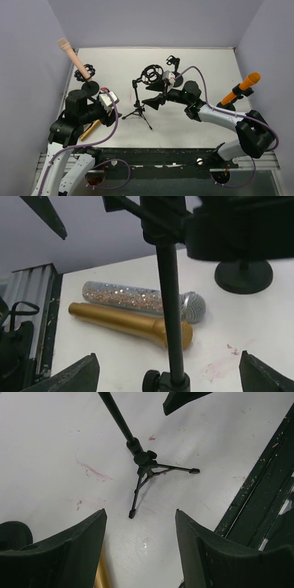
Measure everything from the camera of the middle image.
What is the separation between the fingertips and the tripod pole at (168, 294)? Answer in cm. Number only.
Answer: 3.8
